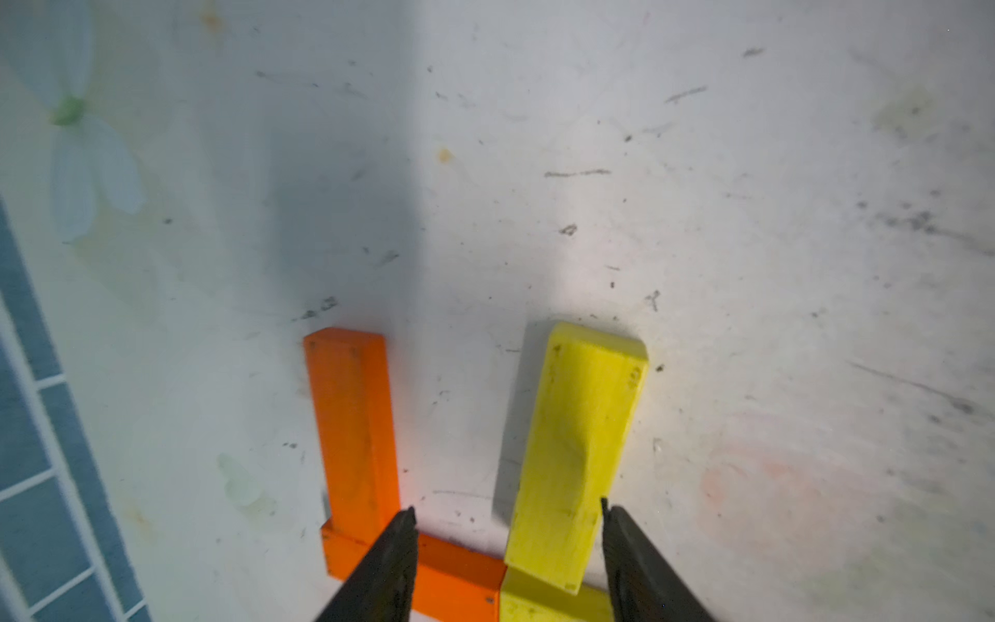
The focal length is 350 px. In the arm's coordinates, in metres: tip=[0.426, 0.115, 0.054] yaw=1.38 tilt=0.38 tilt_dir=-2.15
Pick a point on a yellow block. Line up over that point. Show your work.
Yellow block: at (596, 364)
Where the gripper would land: (529, 462)
Error right in the image: about 0.018 m
Error up in the image: about 0.036 m
Image right, in the arm's axes = (cos(yaw), sin(yaw)) = (cos(1.38), sin(1.38)) = (0.190, 0.982)
Image up, in the arm's axes = (-sin(yaw), cos(yaw)) = (-0.982, 0.190)
Move = error right * image right + error up * image up = 0.018 * (0.190, 0.982) + 0.036 * (-0.982, 0.190) = (-0.032, 0.025) m
Target = tip + move = (0.426, 0.115) + (-0.032, 0.025) = (0.394, 0.140) m
Length of the move = sqrt((-0.032)^2 + 0.025^2) = 0.041 m
Lined up to begin with (within 0.02 m)? 0.041 >= 0.02, so no
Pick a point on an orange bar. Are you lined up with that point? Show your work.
Orange bar: at (343, 355)
Where the gripper would land: (529, 462)
Error right in the image: about -0.070 m
Error up in the image: about 0.027 m
Image right, in the arm's axes = (cos(yaw), sin(yaw)) = (cos(1.38), sin(1.38)) = (0.190, 0.982)
Image up, in the arm's axes = (-sin(yaw), cos(yaw)) = (-0.982, 0.190)
Move = error right * image right + error up * image up = -0.070 * (0.190, 0.982) + 0.027 * (-0.982, 0.190) = (-0.040, -0.064) m
Target = tip + move = (0.426, 0.115) + (-0.040, -0.064) = (0.386, 0.051) m
Length of the move = sqrt((-0.040)^2 + (-0.064)^2) = 0.075 m
Lined up (within 0.02 m)? 0.075 >= 0.02, so no
